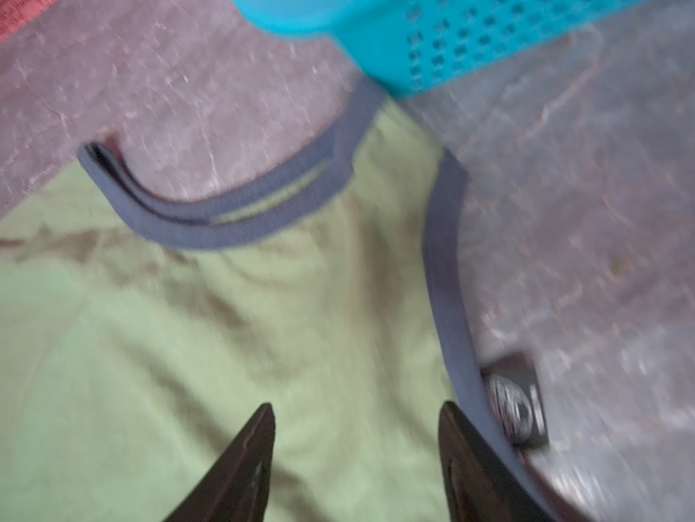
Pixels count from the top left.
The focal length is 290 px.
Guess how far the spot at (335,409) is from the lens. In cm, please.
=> 17.2 cm
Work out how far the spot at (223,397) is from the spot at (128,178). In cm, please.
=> 18.0 cm
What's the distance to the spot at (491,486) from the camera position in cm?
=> 6.4 cm
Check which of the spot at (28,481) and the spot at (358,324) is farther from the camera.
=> the spot at (28,481)
